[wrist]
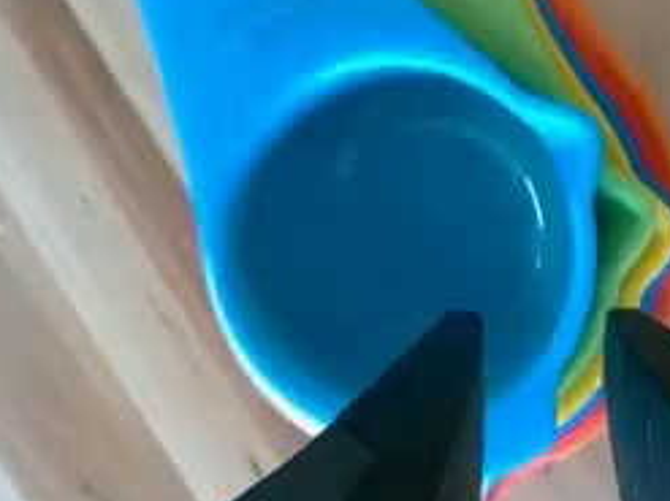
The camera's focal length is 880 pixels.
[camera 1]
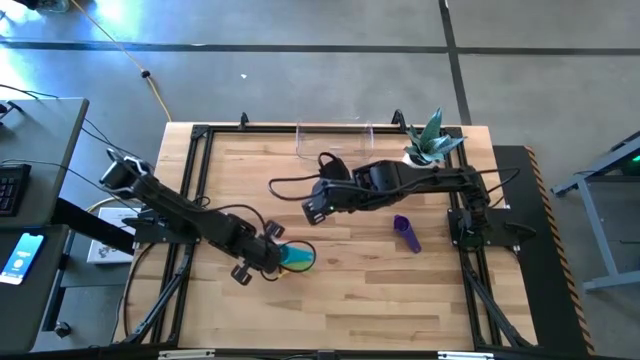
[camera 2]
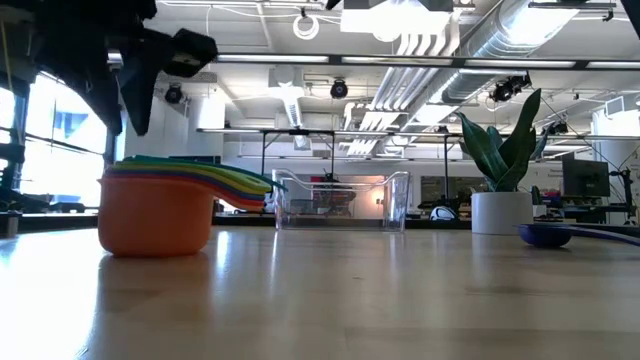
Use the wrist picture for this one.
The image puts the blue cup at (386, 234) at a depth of 0.15 m.
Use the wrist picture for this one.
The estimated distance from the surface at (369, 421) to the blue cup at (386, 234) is 0.07 m.
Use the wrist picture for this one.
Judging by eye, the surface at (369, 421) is 0.08 m from the camera.
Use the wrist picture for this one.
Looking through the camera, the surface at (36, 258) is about 0.24 m away.
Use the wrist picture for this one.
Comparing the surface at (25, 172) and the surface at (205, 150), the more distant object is the surface at (25, 172).
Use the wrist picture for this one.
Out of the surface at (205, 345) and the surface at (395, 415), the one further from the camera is the surface at (205, 345).
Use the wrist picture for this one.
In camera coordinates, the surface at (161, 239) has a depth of 0.23 m.
